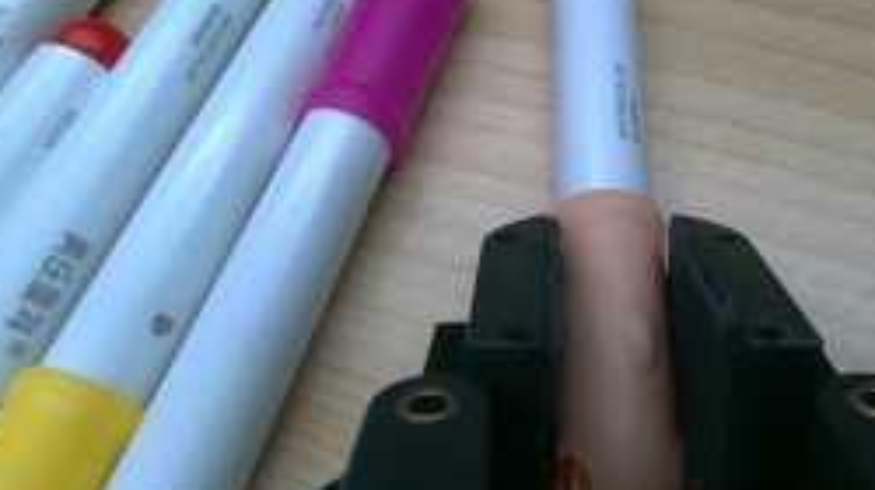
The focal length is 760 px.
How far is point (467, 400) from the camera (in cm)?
6.6
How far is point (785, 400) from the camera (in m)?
0.069
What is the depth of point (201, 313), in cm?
10.6
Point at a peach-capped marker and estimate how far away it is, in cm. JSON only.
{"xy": [617, 425], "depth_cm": 8.0}
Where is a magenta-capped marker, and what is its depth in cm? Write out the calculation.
Location: (376, 78)
Edges: (355, 9), (442, 54)
Apparent size = √((442 − 355)² + (54 − 9)²) = 98 px
Real size ≈ 1.6 cm
Depth = focal length × real size / apparent size = 760 × 1.6 / 98 = 12.4 cm
